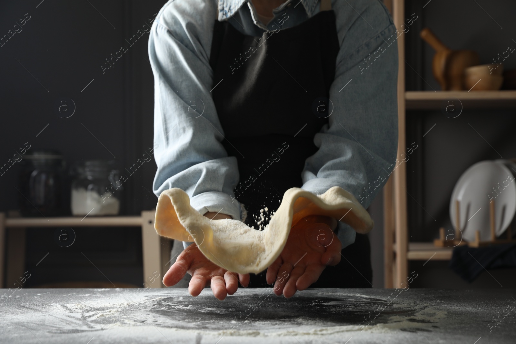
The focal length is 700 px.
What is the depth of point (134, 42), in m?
2.020
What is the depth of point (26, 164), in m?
1.912
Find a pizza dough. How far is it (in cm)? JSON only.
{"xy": [247, 239], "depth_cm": 107.5}
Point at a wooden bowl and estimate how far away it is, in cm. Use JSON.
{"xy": [483, 82], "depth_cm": 172.8}
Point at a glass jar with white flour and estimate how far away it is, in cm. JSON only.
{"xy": [95, 189], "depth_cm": 186.1}
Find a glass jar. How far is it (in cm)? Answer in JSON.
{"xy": [41, 183], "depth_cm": 185.8}
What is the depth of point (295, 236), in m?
1.118
